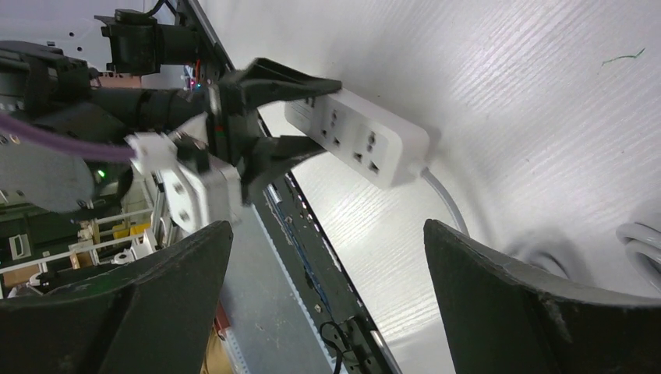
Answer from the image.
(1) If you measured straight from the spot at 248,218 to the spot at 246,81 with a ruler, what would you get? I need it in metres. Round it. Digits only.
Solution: 0.37
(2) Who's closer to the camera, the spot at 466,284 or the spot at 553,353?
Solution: spot at 553,353
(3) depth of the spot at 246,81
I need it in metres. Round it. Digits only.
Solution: 0.23
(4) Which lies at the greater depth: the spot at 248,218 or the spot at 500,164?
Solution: spot at 248,218
